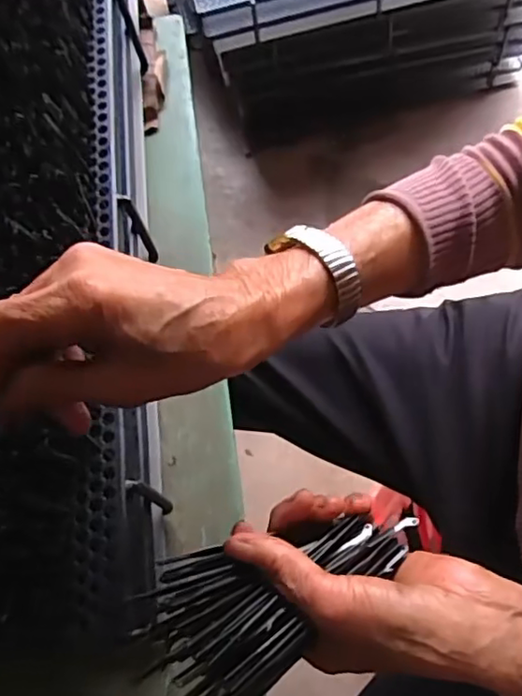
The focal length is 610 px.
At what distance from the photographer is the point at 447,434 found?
50.4 centimetres

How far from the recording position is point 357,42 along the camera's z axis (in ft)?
3.881

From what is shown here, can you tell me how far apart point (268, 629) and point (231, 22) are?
104.7 cm

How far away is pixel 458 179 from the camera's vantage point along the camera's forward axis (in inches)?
13.78

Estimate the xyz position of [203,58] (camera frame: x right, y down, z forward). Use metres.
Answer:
(-0.116, -0.598, 1.374)

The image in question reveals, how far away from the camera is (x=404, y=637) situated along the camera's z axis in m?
0.248

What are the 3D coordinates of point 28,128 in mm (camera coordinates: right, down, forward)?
(-157, -146, 447)

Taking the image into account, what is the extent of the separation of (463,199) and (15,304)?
238 mm

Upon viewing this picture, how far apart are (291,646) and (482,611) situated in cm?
9.0

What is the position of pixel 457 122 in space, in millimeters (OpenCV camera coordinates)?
(441, -491, 1395)

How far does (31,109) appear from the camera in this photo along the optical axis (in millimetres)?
452

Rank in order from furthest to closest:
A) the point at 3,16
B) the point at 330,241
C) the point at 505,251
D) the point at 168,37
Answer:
the point at 168,37 > the point at 3,16 > the point at 505,251 > the point at 330,241

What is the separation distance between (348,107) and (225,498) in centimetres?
109.0

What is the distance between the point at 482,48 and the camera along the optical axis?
1.271 m

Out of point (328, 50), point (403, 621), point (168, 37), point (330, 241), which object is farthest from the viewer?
point (328, 50)

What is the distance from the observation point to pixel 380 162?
53.29 inches

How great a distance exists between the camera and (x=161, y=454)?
0.456m

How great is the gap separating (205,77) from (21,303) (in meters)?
1.277

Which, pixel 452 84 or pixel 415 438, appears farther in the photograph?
pixel 452 84

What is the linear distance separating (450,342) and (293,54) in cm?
85.6

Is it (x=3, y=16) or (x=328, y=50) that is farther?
(x=328, y=50)

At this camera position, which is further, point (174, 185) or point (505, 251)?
point (174, 185)

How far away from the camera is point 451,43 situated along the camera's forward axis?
1242 millimetres
